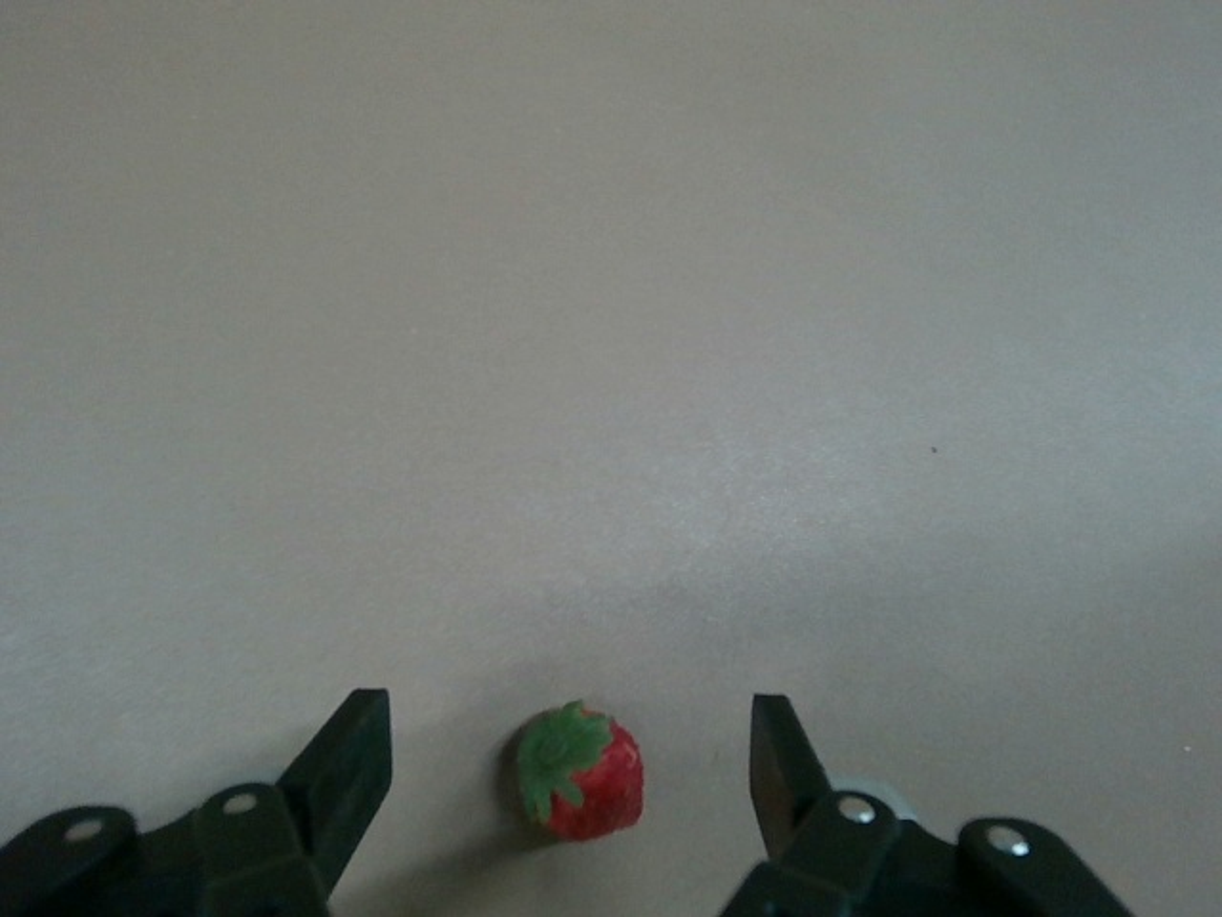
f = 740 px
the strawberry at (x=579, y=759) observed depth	17.6 centimeters.
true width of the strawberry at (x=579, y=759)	3.0 centimeters.
